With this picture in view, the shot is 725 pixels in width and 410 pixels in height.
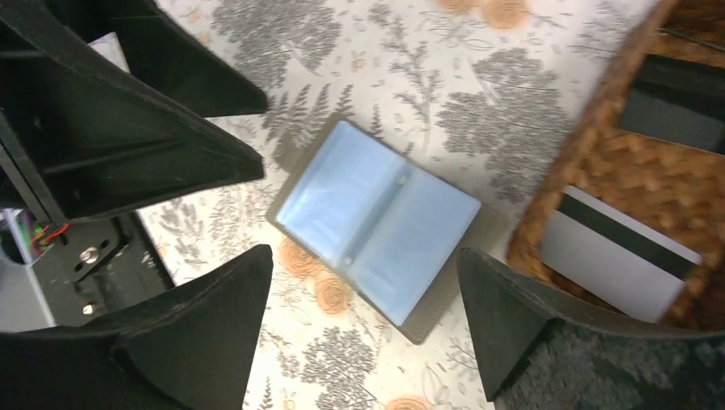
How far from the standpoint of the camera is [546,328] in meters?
0.077

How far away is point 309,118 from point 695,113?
267 millimetres

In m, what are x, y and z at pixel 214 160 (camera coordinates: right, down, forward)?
(-0.065, -0.021, 0.159)

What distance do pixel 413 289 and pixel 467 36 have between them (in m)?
0.193

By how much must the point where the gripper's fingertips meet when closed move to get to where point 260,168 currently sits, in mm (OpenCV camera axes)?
(-47, -37, 18)

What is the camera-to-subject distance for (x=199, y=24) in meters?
0.348

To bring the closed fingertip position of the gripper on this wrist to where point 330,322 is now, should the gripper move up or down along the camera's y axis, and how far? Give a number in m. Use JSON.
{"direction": "down", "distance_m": 0.068}

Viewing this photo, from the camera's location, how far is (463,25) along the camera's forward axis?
0.921ft

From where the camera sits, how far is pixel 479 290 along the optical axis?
123 millimetres

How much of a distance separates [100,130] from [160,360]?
0.113 m

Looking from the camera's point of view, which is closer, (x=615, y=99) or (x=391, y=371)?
(x=615, y=99)

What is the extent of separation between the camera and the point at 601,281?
23.6cm

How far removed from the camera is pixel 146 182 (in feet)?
0.518

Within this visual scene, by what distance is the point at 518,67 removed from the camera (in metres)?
0.267

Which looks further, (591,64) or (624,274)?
(591,64)

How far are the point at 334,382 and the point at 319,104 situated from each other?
0.715 ft

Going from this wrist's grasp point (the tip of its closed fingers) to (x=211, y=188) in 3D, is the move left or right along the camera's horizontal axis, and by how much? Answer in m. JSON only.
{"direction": "left", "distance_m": 0.069}

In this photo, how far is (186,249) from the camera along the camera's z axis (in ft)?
1.055

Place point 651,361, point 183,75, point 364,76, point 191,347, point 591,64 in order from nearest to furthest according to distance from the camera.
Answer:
point 651,361
point 191,347
point 183,75
point 591,64
point 364,76

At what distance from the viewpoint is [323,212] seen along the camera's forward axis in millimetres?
279

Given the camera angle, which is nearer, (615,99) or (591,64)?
(615,99)

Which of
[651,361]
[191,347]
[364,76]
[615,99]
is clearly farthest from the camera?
[364,76]

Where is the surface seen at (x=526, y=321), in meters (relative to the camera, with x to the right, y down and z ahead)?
(0.038, 0.026, 0.086)

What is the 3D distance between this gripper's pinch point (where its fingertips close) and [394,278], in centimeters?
9.9

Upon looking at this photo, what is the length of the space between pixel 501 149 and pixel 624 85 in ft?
0.295

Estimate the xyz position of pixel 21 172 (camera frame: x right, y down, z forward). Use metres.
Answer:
(-0.123, -0.013, 0.130)

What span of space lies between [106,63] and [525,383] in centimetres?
16.8
